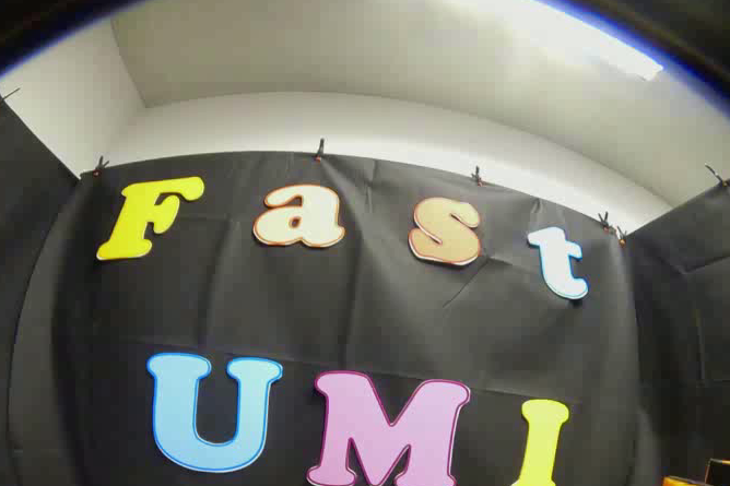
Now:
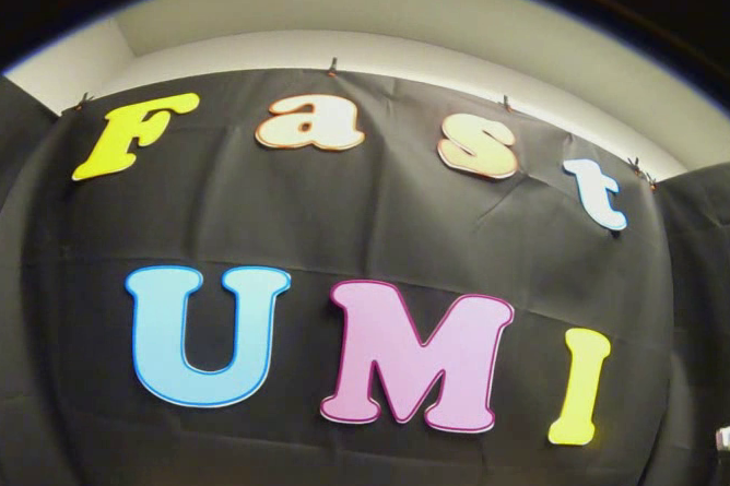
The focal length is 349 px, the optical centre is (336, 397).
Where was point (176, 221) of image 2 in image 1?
[188, 310]
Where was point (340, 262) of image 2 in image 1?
[323, 354]
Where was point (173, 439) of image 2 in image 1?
out of view
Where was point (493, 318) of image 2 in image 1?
[452, 399]
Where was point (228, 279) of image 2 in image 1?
[232, 368]
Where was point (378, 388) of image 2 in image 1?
[354, 460]
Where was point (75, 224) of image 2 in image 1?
[101, 301]
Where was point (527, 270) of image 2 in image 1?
[485, 351]
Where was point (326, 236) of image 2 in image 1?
[312, 329]
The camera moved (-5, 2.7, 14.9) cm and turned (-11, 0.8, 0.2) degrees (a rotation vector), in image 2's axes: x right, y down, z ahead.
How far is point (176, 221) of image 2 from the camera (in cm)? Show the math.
In image 1: (188, 310)
Lens distortion: too large to triangulate
Estimated depth ≈ 57.2 cm
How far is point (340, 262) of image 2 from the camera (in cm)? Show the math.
In image 1: (323, 354)
Lens distortion: too large to triangulate
Estimated depth ≈ 61.3 cm
